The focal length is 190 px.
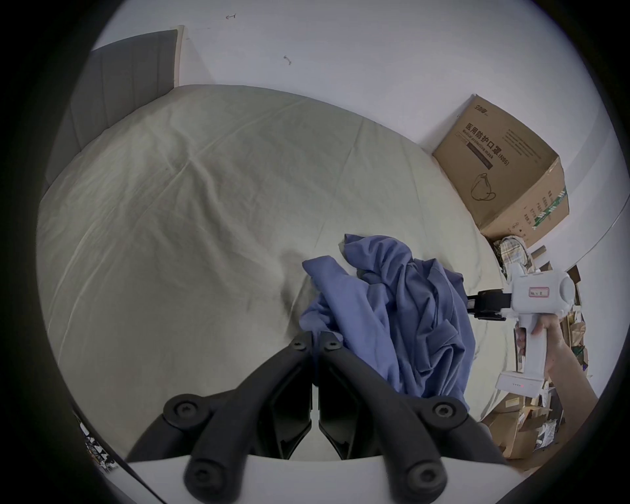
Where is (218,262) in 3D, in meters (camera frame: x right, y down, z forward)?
(-0.114, 0.012, 0.200)

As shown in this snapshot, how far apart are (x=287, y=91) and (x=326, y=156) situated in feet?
2.103

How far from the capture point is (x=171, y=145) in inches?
10.71

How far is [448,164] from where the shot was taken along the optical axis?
0.745 m

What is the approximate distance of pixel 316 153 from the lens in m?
0.385

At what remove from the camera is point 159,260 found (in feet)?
0.570

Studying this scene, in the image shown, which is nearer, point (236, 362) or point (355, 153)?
point (236, 362)

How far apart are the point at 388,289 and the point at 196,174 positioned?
1.138ft

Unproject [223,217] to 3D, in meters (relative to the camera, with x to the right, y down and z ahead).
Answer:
(-0.126, -0.048, 0.231)

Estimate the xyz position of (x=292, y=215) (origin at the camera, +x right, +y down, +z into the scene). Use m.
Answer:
(-0.034, -0.056, 0.270)

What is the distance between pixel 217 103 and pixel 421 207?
0.712 meters

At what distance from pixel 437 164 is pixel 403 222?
741 mm

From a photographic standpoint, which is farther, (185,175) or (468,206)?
(468,206)

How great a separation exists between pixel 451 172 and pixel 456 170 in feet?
0.115

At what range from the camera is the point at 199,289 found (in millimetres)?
178

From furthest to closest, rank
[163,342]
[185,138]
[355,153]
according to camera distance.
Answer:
[355,153]
[185,138]
[163,342]

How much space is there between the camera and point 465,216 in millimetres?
545

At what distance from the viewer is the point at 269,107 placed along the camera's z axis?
48.2 centimetres

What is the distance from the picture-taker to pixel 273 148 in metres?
0.348

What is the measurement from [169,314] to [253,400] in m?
0.173

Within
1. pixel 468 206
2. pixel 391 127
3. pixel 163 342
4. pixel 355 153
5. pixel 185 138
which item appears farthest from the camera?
pixel 391 127

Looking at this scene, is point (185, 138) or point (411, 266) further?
point (185, 138)

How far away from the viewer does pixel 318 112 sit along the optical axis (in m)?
0.567
